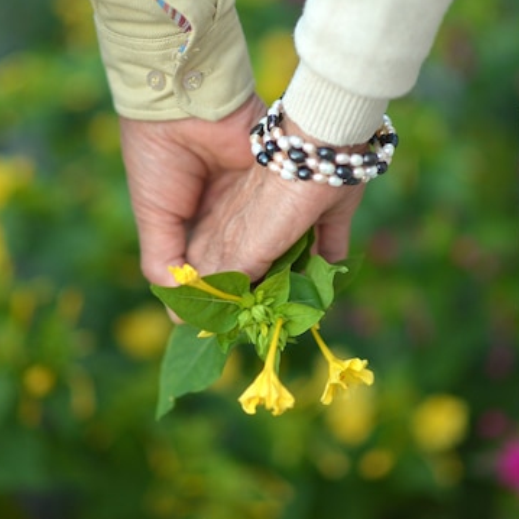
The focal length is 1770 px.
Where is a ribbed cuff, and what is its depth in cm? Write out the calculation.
Pixel: (331, 110)
Endpoints: (286, 91), (378, 127)
Apparent size = √((378 - 286)² + (127 - 91)²) = 99 px
Real size ≈ 5.7 cm
Depth = focal length × real size / apparent size = 1770 × 5.7 / 99 = 101.9 cm
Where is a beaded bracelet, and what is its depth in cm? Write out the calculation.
Pixel: (320, 158)
Endpoints: (252, 145), (389, 162)
Apparent size = √((389 - 252)² + (162 - 145)²) = 138 px
Real size ≈ 8.2 cm
Depth = focal length × real size / apparent size = 1770 × 8.2 / 138 = 105.2 cm
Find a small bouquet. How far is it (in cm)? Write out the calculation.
Pixel: (253, 326)
Endpoints: (166, 349), (331, 302)
Apparent size = √((331 - 166)² + (349 - 302)²) = 172 px
Real size ≈ 10.4 cm
Depth = focal length × real size / apparent size = 1770 × 10.4 / 172 = 107.0 cm
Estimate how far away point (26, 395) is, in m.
1.417
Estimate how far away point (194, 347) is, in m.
1.135
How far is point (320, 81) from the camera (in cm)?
101.2
